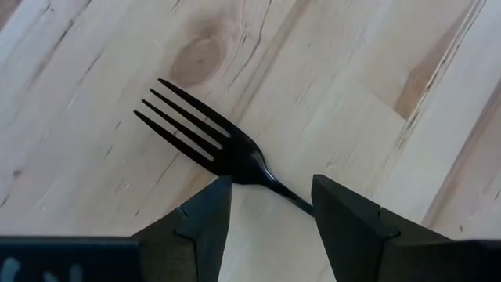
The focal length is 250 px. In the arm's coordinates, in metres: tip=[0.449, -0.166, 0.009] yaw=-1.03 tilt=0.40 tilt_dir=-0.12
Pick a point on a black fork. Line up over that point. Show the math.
Black fork: pixel (237, 161)
Where the gripper would land: (267, 182)
Gap right in the image ~ -0.015 m
Gap up in the image ~ 0.010 m
Image right, in the arm's axes = (cos(yaw), sin(yaw)) = (cos(-1.03), sin(-1.03)) = (0.515, -0.857)
Image up, in the arm's axes = (-sin(yaw), cos(yaw)) = (0.857, 0.515)
Move = gap right * image right + gap up * image up = -0.015 * (0.515, -0.857) + 0.010 * (0.857, 0.515) = (0.001, 0.018) m
Goal = tip + move = (0.449, -0.166) + (0.001, 0.018) = (0.450, -0.148) m
Distance to move = sqrt(0.001**2 + 0.018**2) = 0.018 m
Lined up before the move (within 0.02 m)? 0.018 < 0.02, so yes
